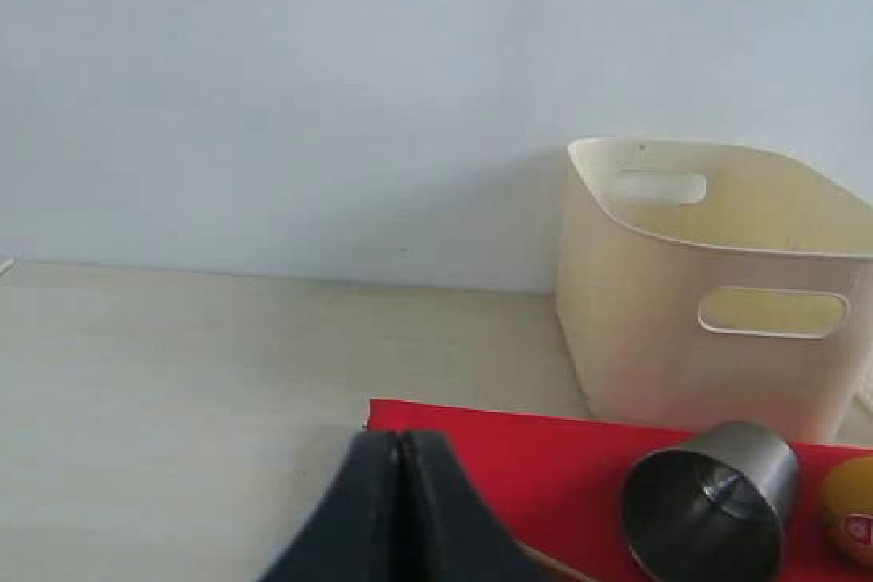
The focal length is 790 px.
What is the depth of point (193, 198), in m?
0.669
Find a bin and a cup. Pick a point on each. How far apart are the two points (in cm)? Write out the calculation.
Bin: pixel (735, 288), depth ≈ 42.9 cm
Cup: pixel (711, 510), depth ≈ 41.1 cm
Offset across the image ≈ 11.6 cm
Depth offset = 42.9 - 41.1 = 1.8 cm
Distance = √(offset across the image² + depth offset²) = √(11.6² + 1.8²) = 11.7 cm
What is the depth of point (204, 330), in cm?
60.3
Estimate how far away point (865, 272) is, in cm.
42.9
